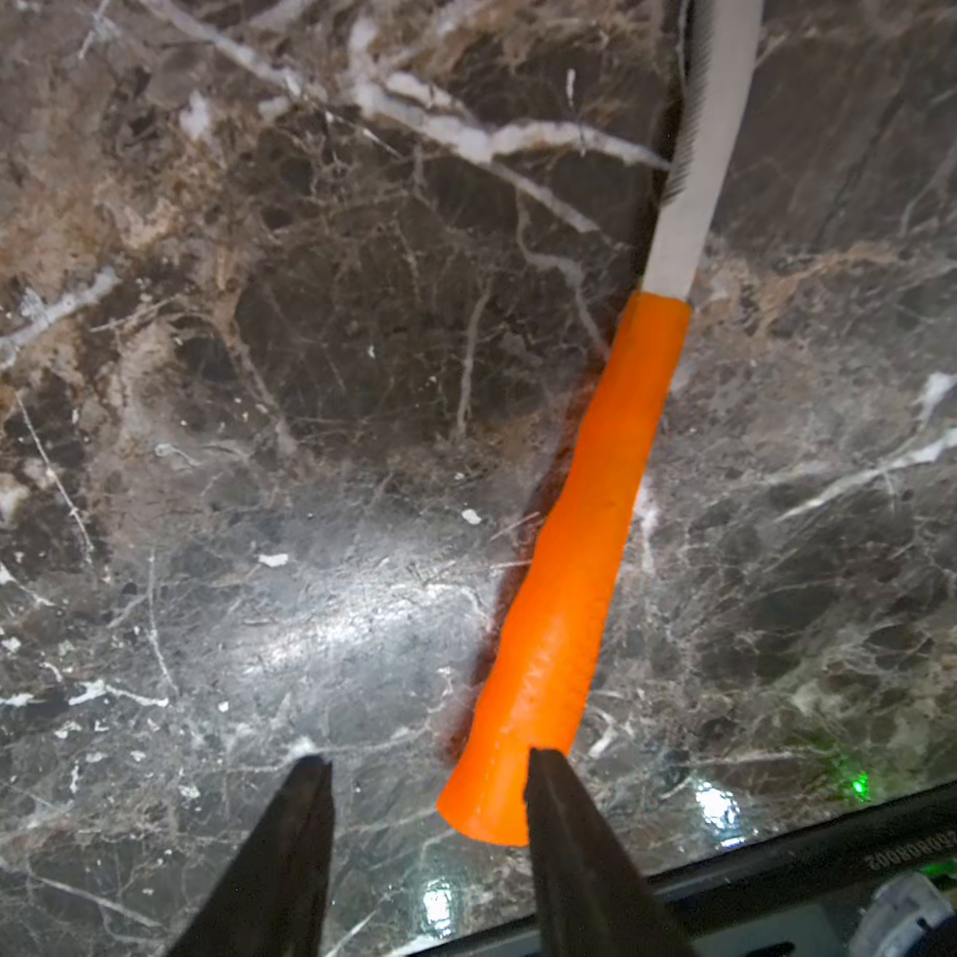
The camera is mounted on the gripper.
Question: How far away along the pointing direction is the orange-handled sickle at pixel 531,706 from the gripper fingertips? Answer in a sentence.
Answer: Measured along the approach axis, the fingertips are short of the orange-handled sickle at pixel 531,706 by 3.9 centimetres.

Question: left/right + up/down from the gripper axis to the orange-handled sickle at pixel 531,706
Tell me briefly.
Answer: Shift 2.6 centimetres to the right and 2.7 centimetres down.

